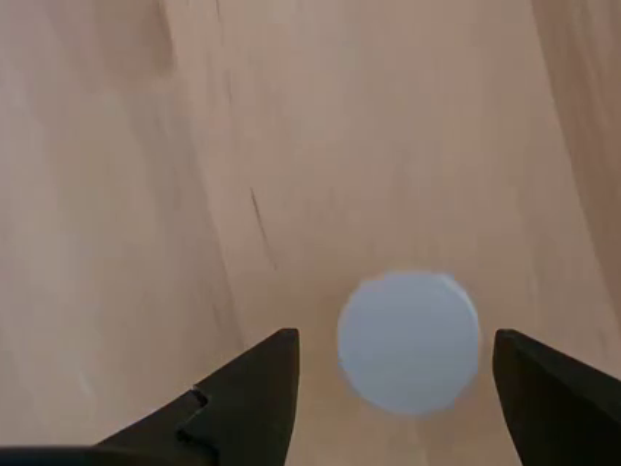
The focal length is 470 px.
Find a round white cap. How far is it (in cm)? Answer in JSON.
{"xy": [408, 344], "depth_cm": 8.8}
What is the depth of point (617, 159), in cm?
14.7
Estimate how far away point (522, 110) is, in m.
0.147
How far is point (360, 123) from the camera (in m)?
0.144
